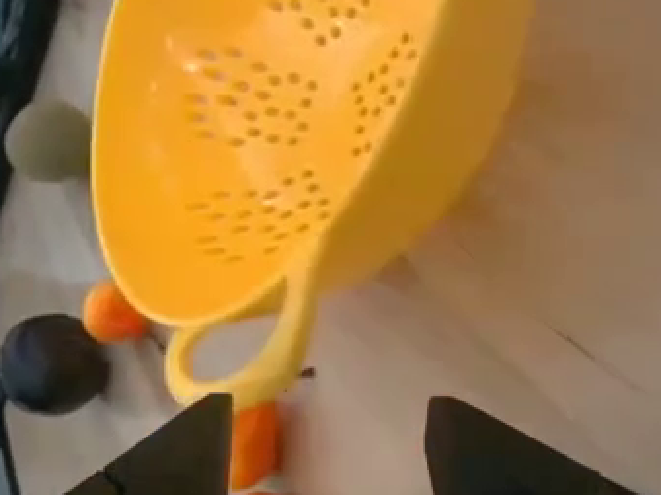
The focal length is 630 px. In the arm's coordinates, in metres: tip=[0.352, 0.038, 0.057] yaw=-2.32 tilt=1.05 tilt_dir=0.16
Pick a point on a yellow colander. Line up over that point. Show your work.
Yellow colander: at (307, 84)
Where the gripper would land: (559, 425)
Gap right in the picture ~ -0.071 m
Gap up in the picture ~ 0.118 m
Picture right, in the arm's axes = (cos(yaw), sin(yaw)) = (cos(-2.32), sin(-2.32)) = (-0.681, -0.732)
Picture up, in the arm's axes = (-sin(yaw), cos(yaw)) = (0.732, -0.681)
Move = gap right * picture right + gap up * picture up = -0.071 * (-0.681, -0.732) + 0.118 * (0.732, -0.681) = (0.135, -0.028) m
New position = tip + move = (0.352, 0.038) + (0.135, -0.028) = (0.487, 0.010) m
Distance to move = sqrt(0.135**2 + (-0.028)**2) = 0.138 m
Lined up before the move (within 0.02 m)? 0.138 >= 0.02, so no
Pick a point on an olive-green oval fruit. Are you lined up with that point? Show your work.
Olive-green oval fruit: at (49, 129)
Where the gripper would land: (559, 425)
Gap right in the picture ~ -0.294 m
Gap up in the picture ~ 0.187 m
Picture right, in the arm's axes = (cos(yaw), sin(yaw)) = (cos(-2.32), sin(-2.32)) = (-0.681, -0.732)
Picture up, in the arm's axes = (-sin(yaw), cos(yaw)) = (0.732, -0.681)
Move = gap right * picture right + gap up * picture up = -0.294 * (-0.681, -0.732) + 0.187 * (0.732, -0.681) = (0.337, 0.088) m
New position = tip + move = (0.352, 0.038) + (0.337, 0.088) = (0.689, 0.126) m
Distance to move = sqrt(0.337**2 + 0.088**2) = 0.348 m
Lined up (within 0.02 m)? 0.348 >= 0.02, so no
